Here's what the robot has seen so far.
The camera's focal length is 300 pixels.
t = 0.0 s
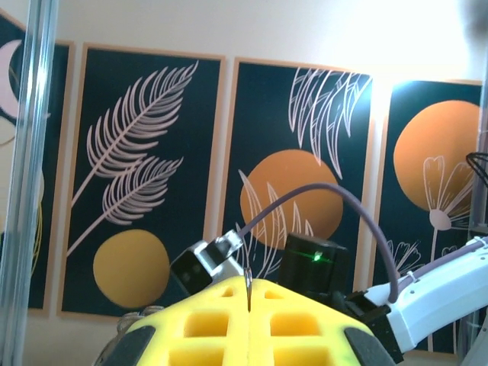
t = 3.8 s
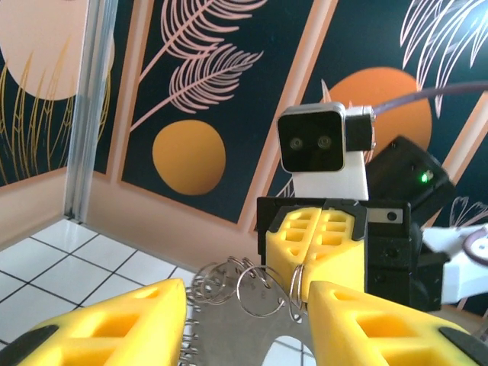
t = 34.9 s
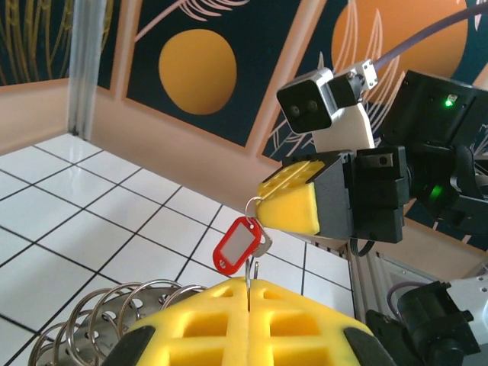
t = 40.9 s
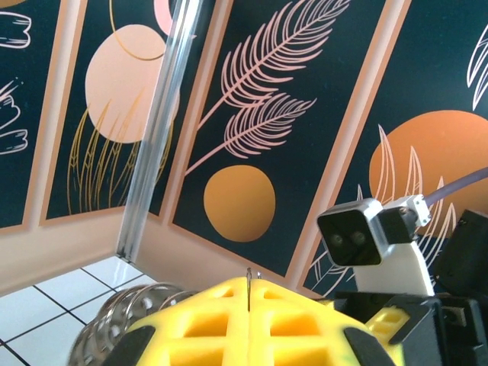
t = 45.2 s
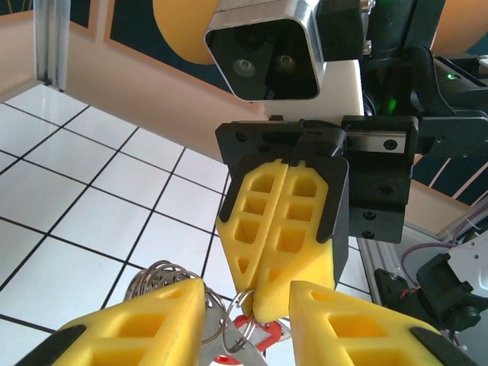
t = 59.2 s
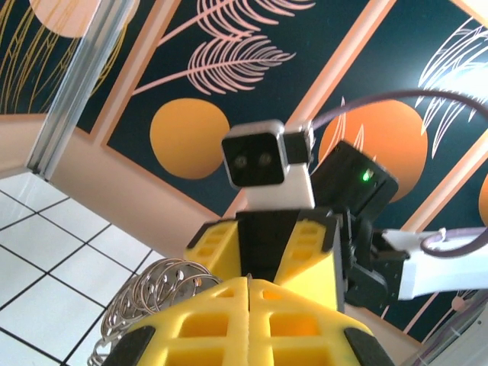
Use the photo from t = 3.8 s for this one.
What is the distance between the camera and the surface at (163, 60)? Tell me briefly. Maybe 0.642 m.
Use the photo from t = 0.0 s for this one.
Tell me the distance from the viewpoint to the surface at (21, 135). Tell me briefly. It's roughly 0.657 m from the lens.
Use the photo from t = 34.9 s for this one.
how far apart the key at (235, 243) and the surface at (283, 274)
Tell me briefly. roughly 0.388 m
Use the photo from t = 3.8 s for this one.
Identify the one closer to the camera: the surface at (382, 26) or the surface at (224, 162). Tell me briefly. It's the surface at (382, 26).
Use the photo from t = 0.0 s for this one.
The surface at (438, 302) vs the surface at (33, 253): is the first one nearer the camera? yes
